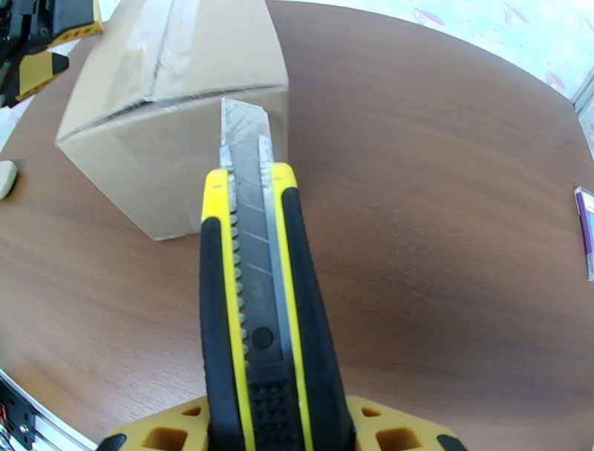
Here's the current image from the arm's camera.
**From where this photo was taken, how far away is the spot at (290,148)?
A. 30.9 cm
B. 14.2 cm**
A. 30.9 cm

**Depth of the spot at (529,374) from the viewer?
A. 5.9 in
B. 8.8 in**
B. 8.8 in

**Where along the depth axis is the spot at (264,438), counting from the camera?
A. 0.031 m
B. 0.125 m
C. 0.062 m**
C. 0.062 m

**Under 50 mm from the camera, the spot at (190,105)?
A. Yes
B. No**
B. No

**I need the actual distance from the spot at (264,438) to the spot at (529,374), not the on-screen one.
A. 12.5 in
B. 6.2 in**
A. 12.5 in

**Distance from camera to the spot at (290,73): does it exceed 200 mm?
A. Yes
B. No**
A. Yes

